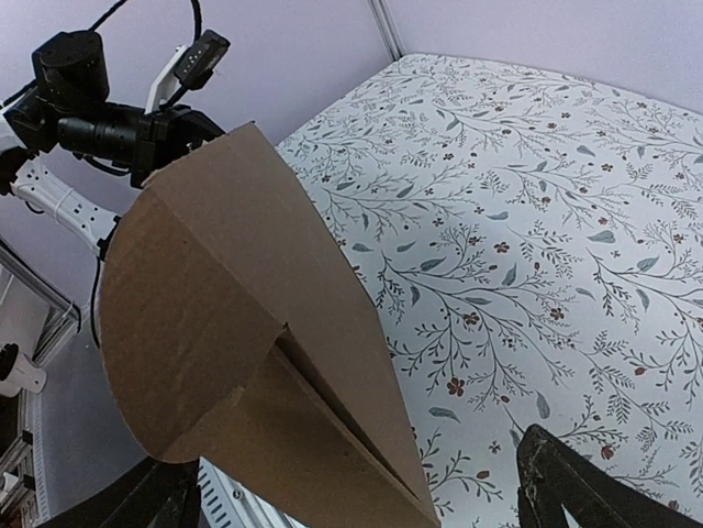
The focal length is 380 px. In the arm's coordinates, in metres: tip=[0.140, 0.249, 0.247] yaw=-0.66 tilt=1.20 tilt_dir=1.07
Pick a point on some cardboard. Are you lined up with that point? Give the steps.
Cardboard: at (247, 360)
Where the gripper would land, going straight down: (465, 502)
Error right in the picture ≈ -0.016 m
Error up in the picture ≈ 0.018 m
Picture right, in the arm's axes = (cos(yaw), sin(yaw)) = (cos(-0.66), sin(-0.66)) = (0.790, -0.613)
Picture up, in the arm's axes = (-sin(yaw), cos(yaw)) = (0.613, 0.790)
Move = error right × picture right + error up × picture up = -0.016 × (0.790, -0.613) + 0.018 × (0.613, 0.790) = (-0.002, 0.024) m
Target = tip + move = (0.140, 0.249) + (-0.002, 0.024) = (0.138, 0.273) m
Distance to move = √((-0.002)² + 0.024²) = 0.024 m
Lined up (within 0.02 m)? 0.024 ≥ 0.02, so no
